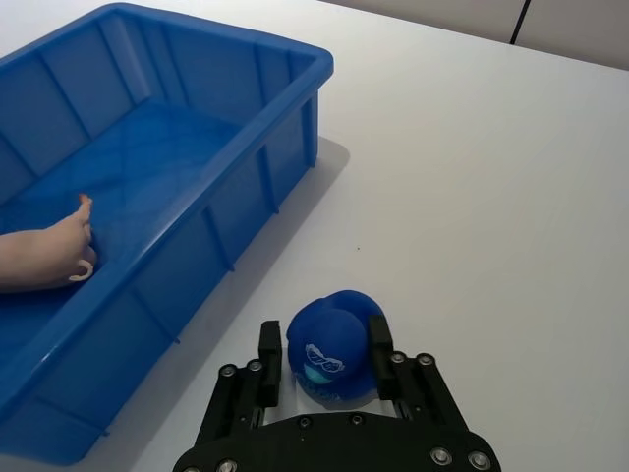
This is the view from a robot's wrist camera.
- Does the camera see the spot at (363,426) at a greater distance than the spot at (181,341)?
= No
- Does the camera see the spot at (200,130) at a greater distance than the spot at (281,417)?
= Yes
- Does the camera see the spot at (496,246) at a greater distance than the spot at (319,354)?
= Yes
